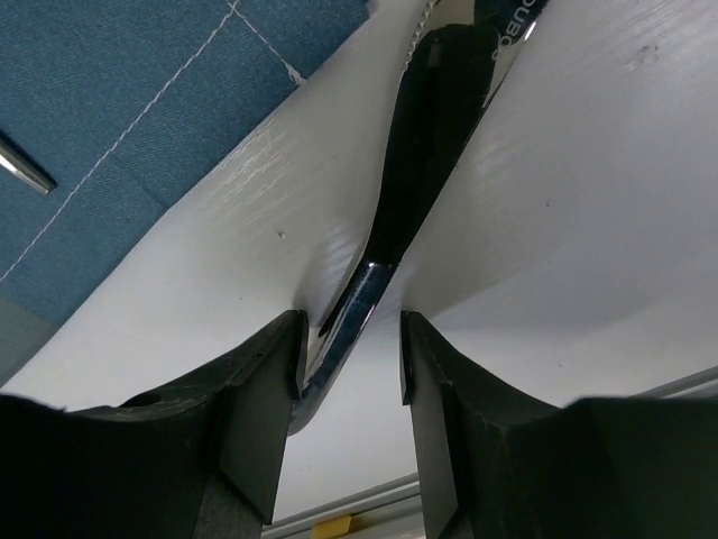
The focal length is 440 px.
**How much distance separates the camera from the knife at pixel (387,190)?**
~11.8 centimeters

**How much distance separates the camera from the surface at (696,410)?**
~3.3 centimeters

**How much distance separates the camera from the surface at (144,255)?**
~13.8 centimeters

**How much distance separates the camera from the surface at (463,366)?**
~9.6 centimeters

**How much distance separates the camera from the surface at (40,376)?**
~18.0 centimeters

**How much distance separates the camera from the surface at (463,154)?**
~11.3 centimeters

